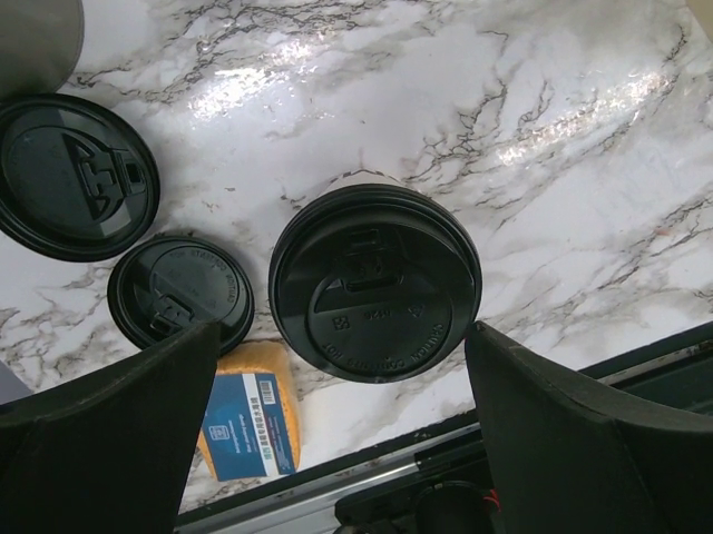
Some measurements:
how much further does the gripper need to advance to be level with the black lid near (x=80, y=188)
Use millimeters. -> about 115 mm
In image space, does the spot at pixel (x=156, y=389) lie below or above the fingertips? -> below
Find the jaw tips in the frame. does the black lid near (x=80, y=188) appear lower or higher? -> higher
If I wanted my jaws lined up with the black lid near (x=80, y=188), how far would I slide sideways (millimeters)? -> left by 154 mm
